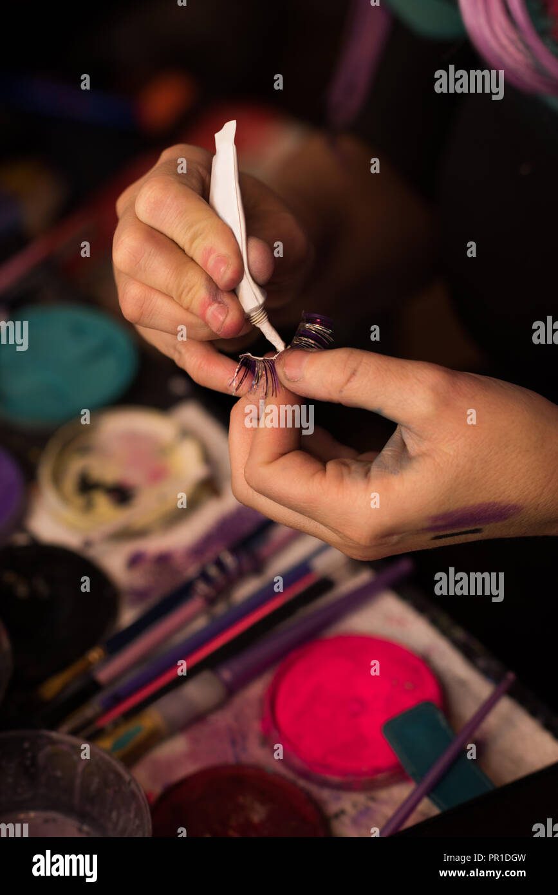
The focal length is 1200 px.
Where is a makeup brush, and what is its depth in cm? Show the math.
Location: (243, 667)
Endpoints: (112, 753), (410, 559)
Size in pixels = sqrt((410 - 112)^2 + (753 - 559)^2) = 356 px
Physical size: about 14.6 cm
Depth = focal length * physical size / size in pixels = 1200 * 14.6 / 356 = 49.2 cm
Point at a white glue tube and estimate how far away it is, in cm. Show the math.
Location: (236, 223)
Endpoints: (216, 133), (277, 350)
Size in pixels = sqrt((277 - 216)^2 + (350 - 133)^2) = 225 px
Physical size: about 8.2 cm
Depth = focal length * physical size / size in pixels = 1200 * 8.2 / 225 = 43.7 cm
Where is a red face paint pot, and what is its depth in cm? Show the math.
Location: (344, 707)
Endpoints: (284, 754), (414, 655)
Size in pixels = sqrt((414 - 284)^2 + (754 - 655)^2) = 163 px
Physical size: about 6.7 cm
Depth = focal length * physical size / size in pixels = 1200 * 6.7 / 163 = 49.3 cm
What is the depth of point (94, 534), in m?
0.554
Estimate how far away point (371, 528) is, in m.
0.420
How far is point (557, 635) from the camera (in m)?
0.581
